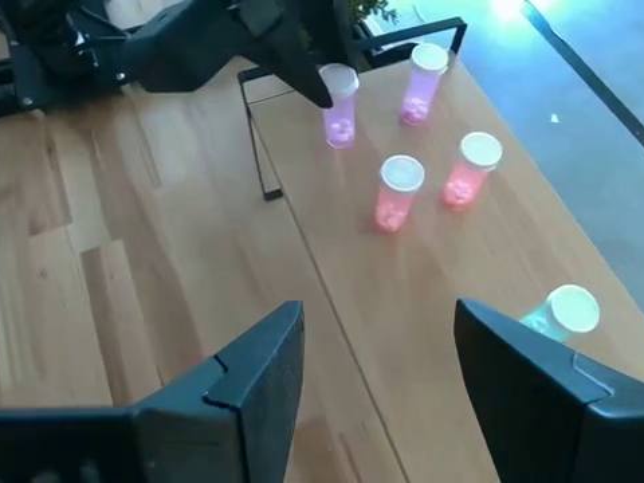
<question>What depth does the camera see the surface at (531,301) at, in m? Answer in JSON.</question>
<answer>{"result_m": 0.293}</answer>
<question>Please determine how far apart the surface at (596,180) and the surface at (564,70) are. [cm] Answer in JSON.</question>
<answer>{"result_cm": 55.4}</answer>
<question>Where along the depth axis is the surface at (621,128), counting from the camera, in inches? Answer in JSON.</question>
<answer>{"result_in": 63.9}</answer>
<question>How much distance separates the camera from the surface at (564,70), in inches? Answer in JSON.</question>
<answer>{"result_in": 69.2}</answer>
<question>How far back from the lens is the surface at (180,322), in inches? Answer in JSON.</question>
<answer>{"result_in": 17.1}</answer>
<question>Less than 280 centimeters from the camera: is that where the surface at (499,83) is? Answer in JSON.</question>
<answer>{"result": true}</answer>
